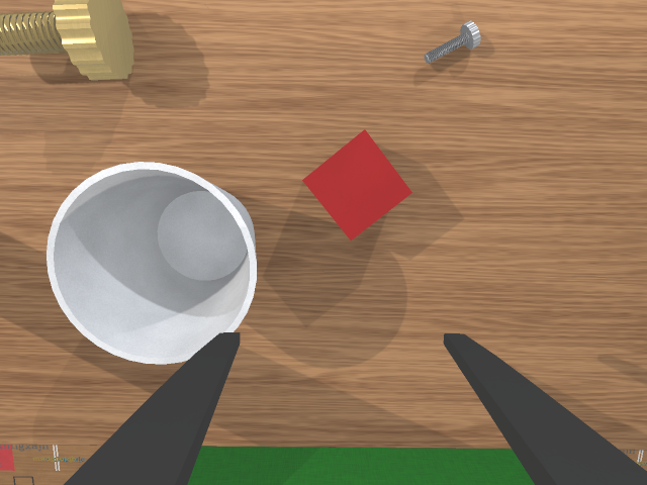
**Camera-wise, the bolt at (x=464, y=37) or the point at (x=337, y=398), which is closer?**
bolt at (x=464, y=37)

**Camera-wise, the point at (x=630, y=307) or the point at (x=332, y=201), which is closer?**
point at (x=332, y=201)

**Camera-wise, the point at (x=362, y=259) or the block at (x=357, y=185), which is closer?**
block at (x=357, y=185)

